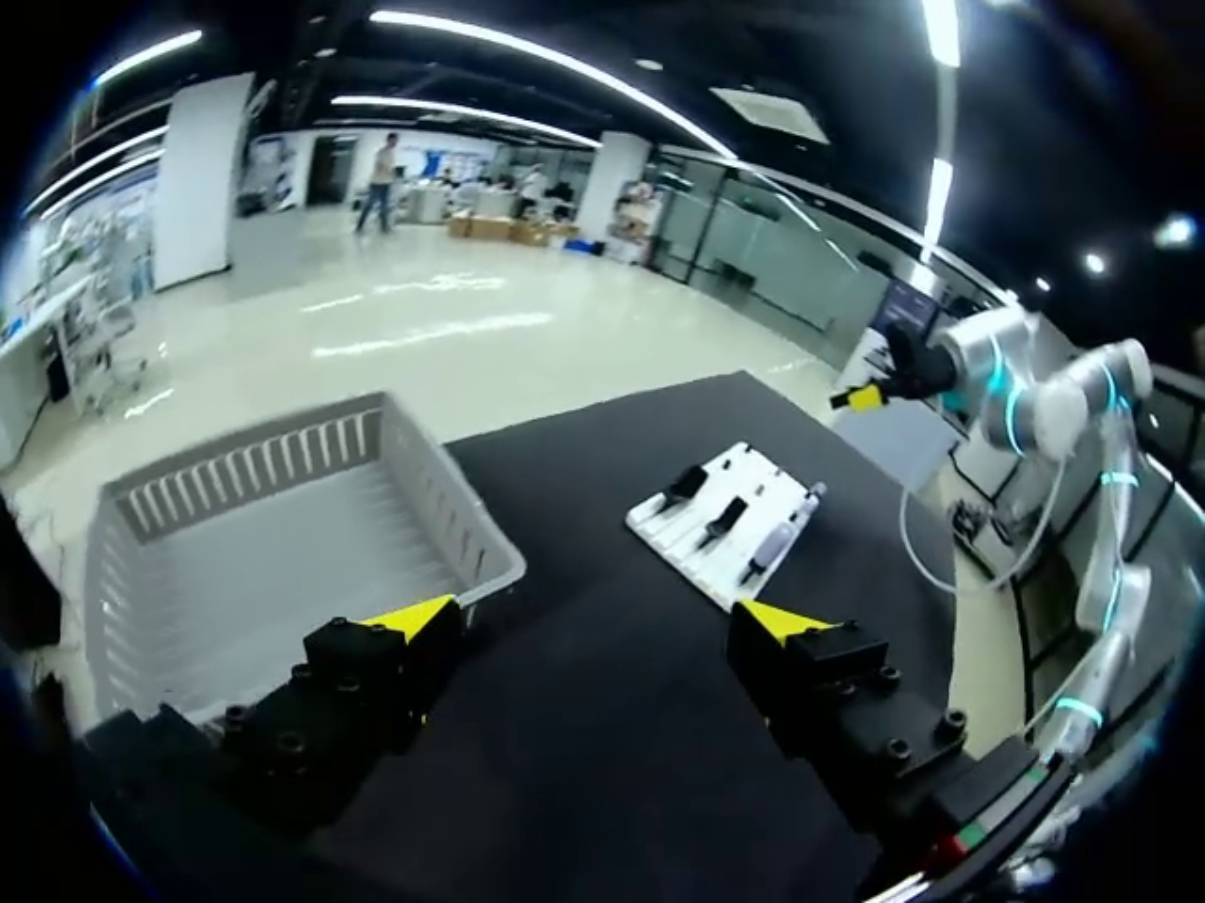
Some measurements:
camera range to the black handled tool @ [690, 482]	439 mm
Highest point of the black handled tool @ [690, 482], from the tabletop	38 mm
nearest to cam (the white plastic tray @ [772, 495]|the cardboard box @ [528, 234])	the white plastic tray
